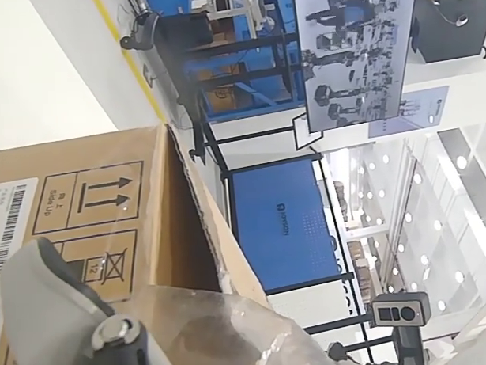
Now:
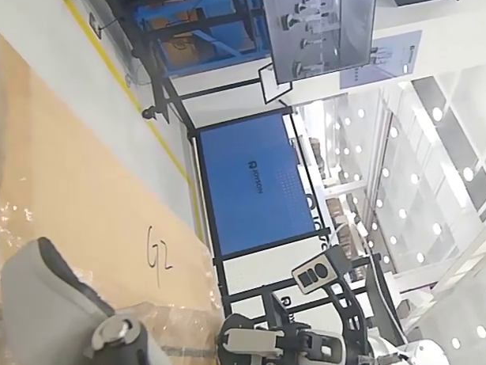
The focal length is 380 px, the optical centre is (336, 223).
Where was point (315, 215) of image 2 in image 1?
[338, 257]
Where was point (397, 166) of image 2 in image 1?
[420, 212]
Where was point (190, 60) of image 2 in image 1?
[229, 108]
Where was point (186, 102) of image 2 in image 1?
[222, 146]
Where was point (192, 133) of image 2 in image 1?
[225, 174]
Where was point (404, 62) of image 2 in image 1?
[430, 114]
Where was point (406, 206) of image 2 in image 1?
[428, 252]
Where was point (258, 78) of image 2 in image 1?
[292, 126]
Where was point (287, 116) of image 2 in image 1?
[316, 162]
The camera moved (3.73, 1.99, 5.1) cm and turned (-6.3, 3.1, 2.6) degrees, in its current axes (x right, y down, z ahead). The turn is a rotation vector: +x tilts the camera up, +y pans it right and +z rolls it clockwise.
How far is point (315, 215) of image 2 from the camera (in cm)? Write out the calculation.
In image 1: (338, 257)
Lens distortion: small
With the camera's turn undone = (338, 257) rotated by (6.3, -3.1, -2.6) degrees = (318, 215)
Shift in x = 318 − 315 = 3 px, too small to triangulate
Estimated depth ≈ 361.5 cm
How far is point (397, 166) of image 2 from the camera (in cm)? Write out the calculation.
In image 1: (420, 212)
Lens distortion: small
With the camera's turn undone = (420, 212) rotated by (6.3, -3.1, -2.6) degrees = (398, 167)
Shift in x = 398 − 397 = 1 px, too small to triangulate
Estimated depth ≈ 830.5 cm
